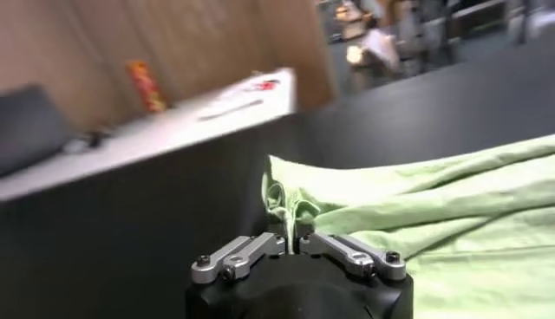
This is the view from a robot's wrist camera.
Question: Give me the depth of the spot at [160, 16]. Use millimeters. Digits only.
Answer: 1175

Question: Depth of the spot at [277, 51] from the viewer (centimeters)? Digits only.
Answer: 124.3

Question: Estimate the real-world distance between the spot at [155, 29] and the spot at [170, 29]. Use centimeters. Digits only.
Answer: 6.0

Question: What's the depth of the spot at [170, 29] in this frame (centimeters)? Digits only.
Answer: 120.4

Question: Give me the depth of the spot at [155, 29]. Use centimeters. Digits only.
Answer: 119.4

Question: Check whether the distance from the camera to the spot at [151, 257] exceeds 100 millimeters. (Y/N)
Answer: Y

